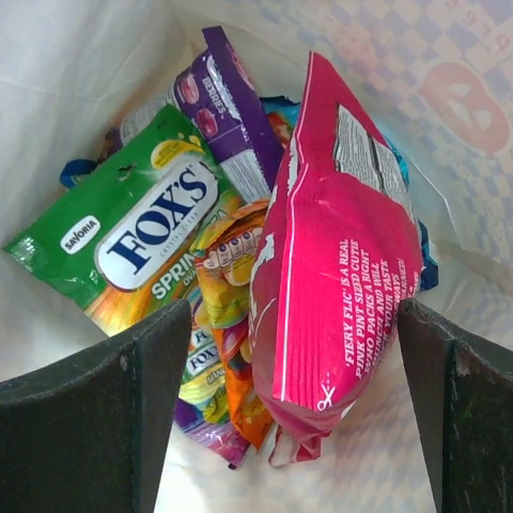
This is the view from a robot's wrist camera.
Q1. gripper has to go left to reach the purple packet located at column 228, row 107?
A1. yes

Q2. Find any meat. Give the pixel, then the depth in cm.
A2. not visible

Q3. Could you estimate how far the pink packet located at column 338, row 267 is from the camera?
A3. around 14.2 centimetres

